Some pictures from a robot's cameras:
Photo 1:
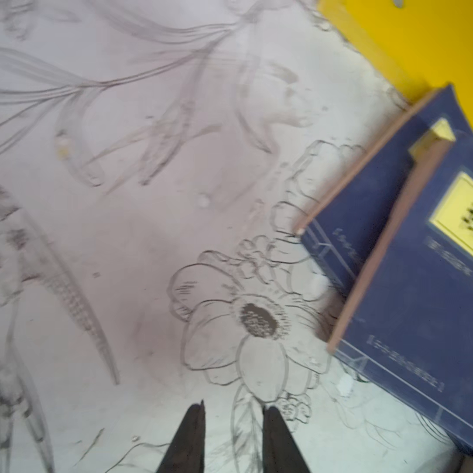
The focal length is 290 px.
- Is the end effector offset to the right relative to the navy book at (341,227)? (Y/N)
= N
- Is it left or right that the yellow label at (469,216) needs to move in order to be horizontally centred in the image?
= left
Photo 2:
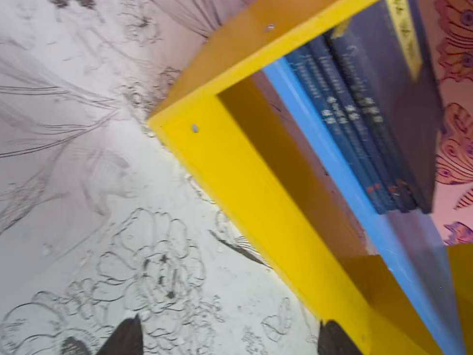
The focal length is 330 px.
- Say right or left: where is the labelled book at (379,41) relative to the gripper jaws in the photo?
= right
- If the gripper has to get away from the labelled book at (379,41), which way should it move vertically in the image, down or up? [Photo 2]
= down
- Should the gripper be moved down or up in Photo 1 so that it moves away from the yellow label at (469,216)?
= down
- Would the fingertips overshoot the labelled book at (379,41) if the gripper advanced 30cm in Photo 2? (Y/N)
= Y
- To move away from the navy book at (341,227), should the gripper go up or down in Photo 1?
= down
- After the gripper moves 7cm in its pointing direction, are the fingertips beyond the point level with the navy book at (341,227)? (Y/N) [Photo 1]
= N
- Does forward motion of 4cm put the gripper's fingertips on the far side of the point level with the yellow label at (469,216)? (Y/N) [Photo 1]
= N
